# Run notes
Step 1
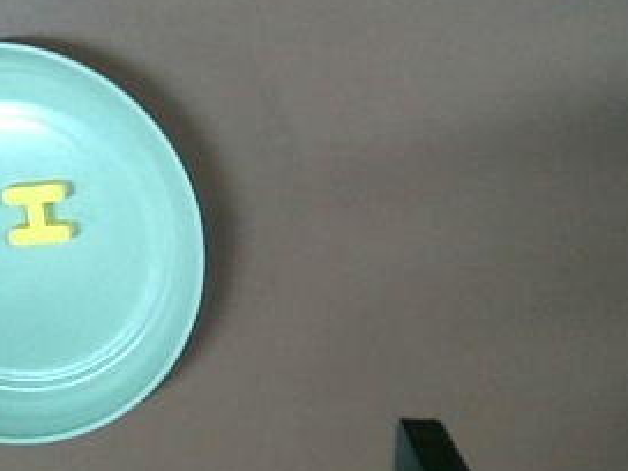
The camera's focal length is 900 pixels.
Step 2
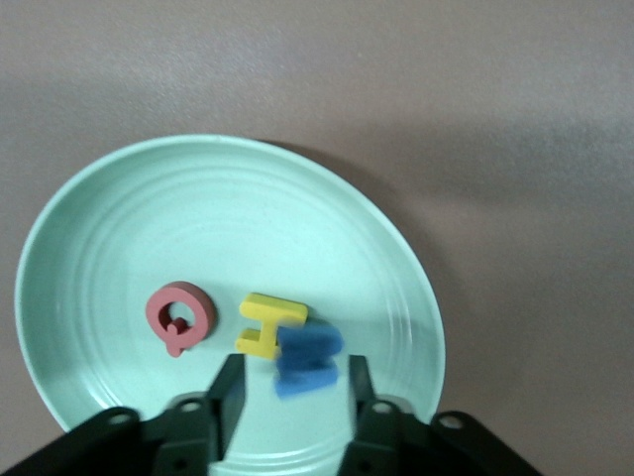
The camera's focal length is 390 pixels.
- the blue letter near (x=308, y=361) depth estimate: 18.7cm
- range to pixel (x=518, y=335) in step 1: 45.8cm
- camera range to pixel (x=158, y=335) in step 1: 43.6cm
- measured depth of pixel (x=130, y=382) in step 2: 20.9cm
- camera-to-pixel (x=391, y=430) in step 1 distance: 47.1cm
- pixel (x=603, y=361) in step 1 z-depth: 46.2cm
